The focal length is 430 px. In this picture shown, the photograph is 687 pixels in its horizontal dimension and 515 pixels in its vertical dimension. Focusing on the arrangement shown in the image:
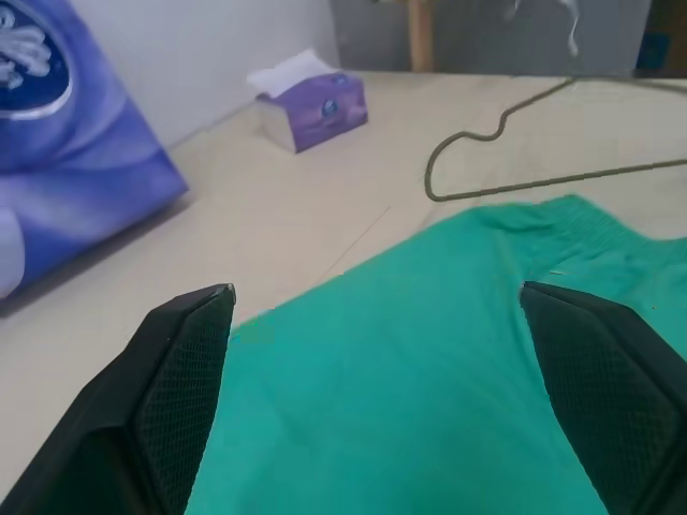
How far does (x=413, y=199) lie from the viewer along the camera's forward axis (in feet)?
1.35

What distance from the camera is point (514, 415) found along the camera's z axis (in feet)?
0.69

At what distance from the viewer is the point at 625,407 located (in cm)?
6.7

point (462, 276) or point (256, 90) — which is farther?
point (256, 90)

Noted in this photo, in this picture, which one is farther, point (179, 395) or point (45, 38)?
point (45, 38)

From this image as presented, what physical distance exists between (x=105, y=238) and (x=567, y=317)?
42.8 cm

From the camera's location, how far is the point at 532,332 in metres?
0.10

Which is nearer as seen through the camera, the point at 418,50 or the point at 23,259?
the point at 23,259

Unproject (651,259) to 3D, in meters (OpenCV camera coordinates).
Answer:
(0.197, 0.000, 0.269)

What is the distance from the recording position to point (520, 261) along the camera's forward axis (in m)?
0.30

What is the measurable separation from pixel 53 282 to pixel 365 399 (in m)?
0.34

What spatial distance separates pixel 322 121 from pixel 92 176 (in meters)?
0.28

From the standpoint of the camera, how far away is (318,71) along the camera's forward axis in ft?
1.86

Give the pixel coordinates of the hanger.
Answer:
(558,179)

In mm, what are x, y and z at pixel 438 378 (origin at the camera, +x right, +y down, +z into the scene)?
(53, 68, 240)

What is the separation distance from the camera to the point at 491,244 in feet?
1.04

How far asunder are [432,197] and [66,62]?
0.37 meters

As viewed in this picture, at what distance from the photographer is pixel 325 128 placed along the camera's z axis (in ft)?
1.82
